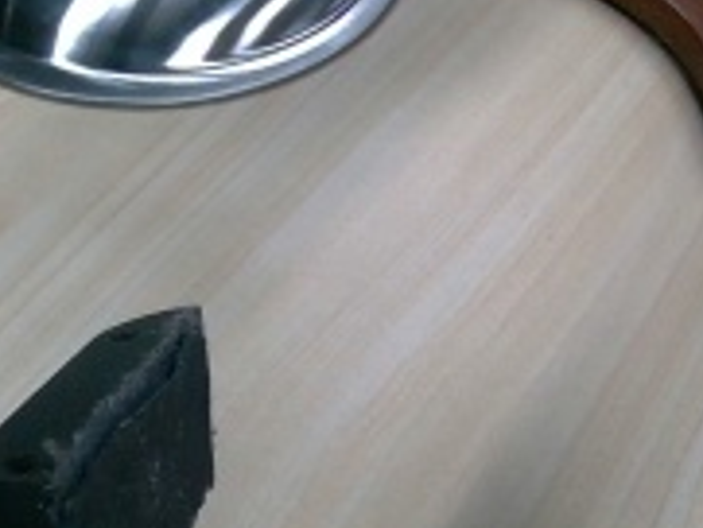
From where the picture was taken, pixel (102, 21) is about 22.8 cm away.
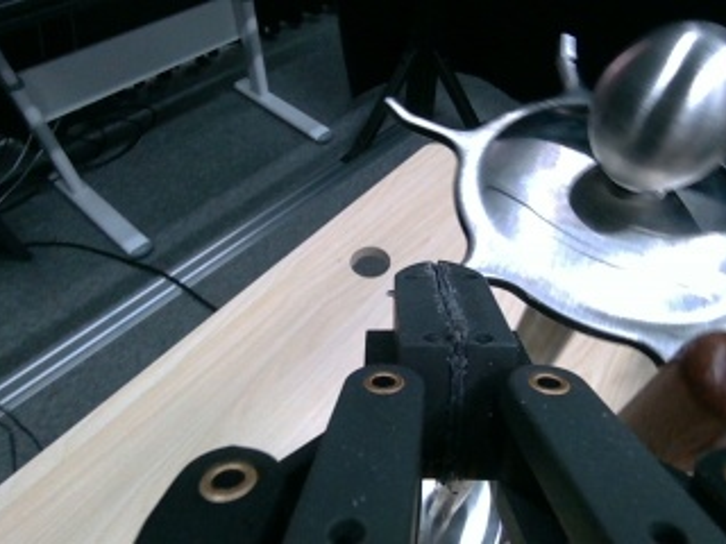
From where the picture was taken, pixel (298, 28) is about 234.9 cm away.
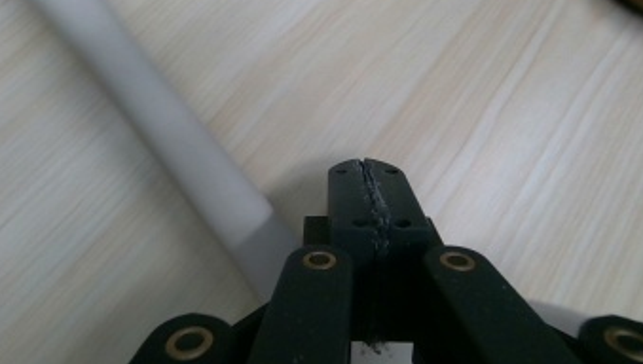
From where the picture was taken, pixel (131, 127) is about 10.8 cm away.
